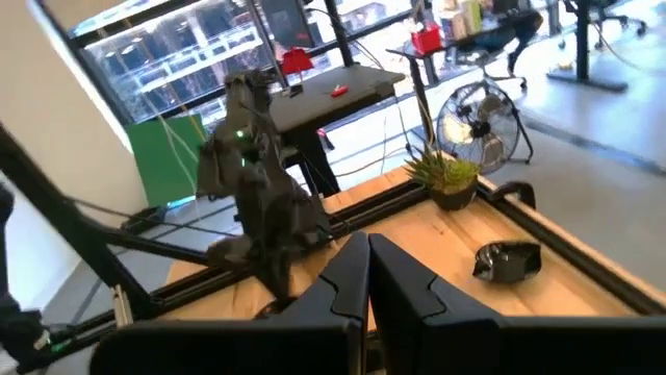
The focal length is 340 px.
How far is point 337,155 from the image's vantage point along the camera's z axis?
322.0 cm

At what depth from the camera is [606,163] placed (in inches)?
75.85

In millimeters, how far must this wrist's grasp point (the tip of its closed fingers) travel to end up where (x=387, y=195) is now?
667

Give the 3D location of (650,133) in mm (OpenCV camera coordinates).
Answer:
(1871, -322, 2004)

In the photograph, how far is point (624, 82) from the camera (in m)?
2.581

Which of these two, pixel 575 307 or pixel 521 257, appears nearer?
pixel 575 307

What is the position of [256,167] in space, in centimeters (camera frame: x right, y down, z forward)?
(-11.5, -2.8, 46.7)

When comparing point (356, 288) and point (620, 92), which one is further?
point (620, 92)

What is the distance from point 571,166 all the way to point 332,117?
1.698 m

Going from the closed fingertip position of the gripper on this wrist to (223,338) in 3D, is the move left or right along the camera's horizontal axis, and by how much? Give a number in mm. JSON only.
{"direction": "left", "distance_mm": 23}

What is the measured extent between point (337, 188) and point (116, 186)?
10.270 feet

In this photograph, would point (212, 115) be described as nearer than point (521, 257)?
No

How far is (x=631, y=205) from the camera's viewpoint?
1618 mm

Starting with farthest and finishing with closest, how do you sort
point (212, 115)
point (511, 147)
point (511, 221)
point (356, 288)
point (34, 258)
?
1. point (212, 115)
2. point (34, 258)
3. point (511, 147)
4. point (511, 221)
5. point (356, 288)

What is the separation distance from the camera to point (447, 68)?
11.218 ft

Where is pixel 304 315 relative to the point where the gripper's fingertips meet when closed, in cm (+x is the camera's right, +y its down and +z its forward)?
(-1.7, 0.3, -5.1)

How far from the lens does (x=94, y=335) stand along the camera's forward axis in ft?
2.304

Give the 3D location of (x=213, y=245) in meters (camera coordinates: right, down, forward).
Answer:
(-0.155, 0.071, 0.416)

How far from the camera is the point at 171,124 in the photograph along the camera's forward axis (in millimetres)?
3224

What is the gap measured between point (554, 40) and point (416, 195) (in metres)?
3.787

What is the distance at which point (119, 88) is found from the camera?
3353 millimetres

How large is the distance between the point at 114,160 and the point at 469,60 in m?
3.550

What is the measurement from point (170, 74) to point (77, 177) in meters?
1.332

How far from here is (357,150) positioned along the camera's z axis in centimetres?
315.2

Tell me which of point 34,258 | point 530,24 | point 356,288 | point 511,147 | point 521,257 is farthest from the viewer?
point 34,258

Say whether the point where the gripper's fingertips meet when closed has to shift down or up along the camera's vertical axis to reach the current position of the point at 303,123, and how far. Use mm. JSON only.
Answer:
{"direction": "up", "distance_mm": 223}

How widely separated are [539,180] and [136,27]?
144.03 inches
